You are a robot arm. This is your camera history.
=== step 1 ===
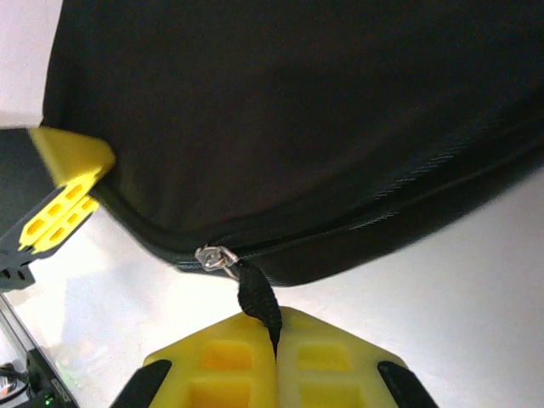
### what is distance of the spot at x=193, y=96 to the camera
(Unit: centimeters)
18.1 centimeters, roughly.

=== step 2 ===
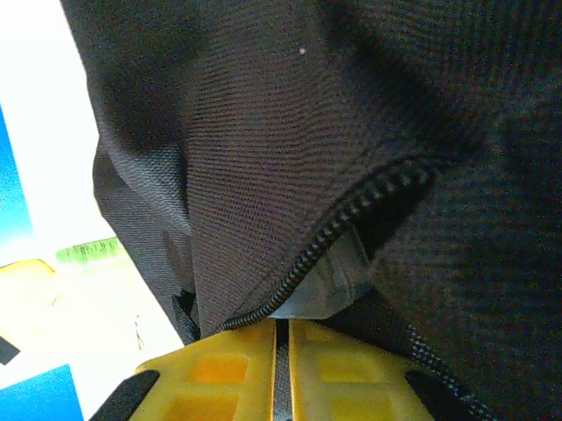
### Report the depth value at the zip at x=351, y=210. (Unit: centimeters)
About 5.4 centimeters from the camera.

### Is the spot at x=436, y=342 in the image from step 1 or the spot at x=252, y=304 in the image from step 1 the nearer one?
Should be the spot at x=252, y=304 in the image from step 1.

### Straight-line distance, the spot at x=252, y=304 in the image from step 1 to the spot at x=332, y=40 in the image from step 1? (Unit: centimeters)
I'd say 11.3 centimeters.

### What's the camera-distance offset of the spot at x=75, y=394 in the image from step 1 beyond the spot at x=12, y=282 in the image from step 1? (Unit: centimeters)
Close to 20.5 centimeters.

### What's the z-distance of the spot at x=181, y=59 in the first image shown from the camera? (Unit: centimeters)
I'd estimate 18.4 centimeters.

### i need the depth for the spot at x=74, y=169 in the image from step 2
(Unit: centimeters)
Around 56.1 centimeters.

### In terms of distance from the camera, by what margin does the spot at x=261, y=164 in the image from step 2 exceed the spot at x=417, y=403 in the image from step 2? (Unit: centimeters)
My estimate is 2.1 centimeters.

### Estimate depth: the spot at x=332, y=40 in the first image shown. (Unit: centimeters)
The spot at x=332, y=40 in the first image shown sits about 13.9 centimeters away.

